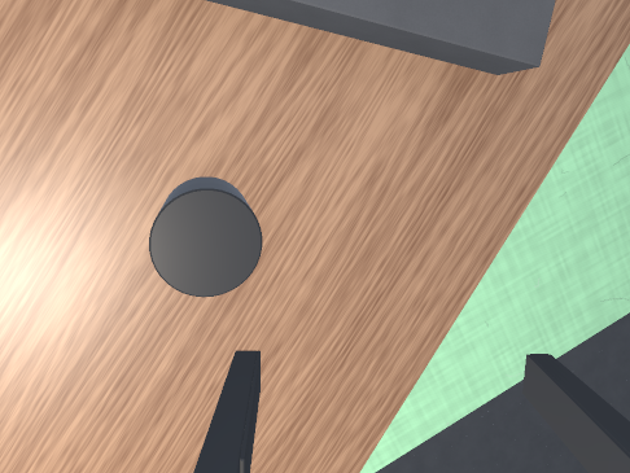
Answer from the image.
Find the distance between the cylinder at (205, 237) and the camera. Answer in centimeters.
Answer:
18.1
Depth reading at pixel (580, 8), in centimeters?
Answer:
25.8
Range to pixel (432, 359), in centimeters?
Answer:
28.6
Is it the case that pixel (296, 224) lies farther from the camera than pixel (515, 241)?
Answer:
No
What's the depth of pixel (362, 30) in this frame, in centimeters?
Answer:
21.2
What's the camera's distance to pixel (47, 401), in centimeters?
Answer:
23.3
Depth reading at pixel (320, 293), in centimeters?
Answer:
25.8
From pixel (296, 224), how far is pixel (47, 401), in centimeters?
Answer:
15.9
